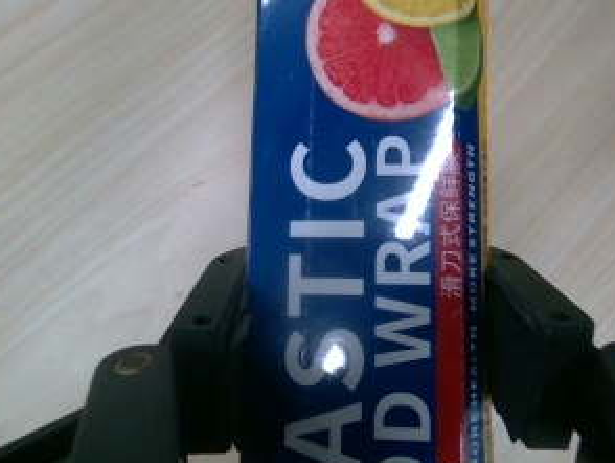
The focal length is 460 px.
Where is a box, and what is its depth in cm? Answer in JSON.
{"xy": [369, 426], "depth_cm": 7.9}
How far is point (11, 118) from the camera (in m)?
0.197
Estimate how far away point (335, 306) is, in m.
0.082
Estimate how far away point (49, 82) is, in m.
0.201
